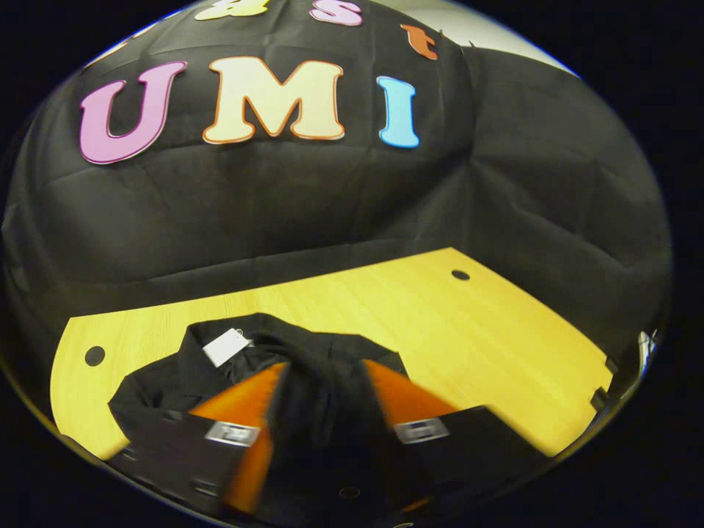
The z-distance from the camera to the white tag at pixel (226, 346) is 10.7in.
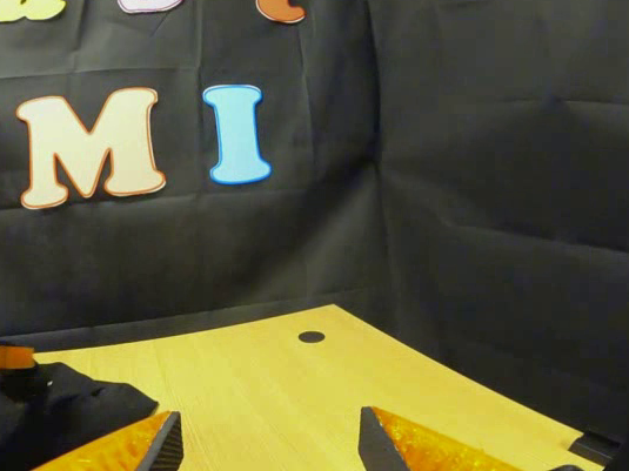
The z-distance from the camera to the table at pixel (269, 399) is 20.6in.
